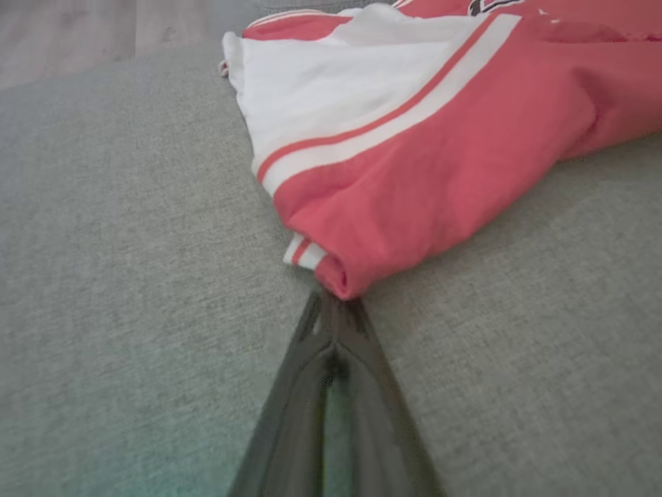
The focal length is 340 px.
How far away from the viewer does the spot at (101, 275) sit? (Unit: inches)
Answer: 4.4 inches or so.
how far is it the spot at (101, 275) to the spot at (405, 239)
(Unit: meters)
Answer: approx 0.100 meters
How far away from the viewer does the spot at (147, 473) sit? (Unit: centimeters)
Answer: I'd say 7.8 centimeters.
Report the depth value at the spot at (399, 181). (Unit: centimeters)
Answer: 10.4 centimeters from the camera.
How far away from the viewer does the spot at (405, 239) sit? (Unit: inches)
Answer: About 3.8 inches from the camera.
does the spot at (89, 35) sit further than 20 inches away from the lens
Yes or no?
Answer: Yes.
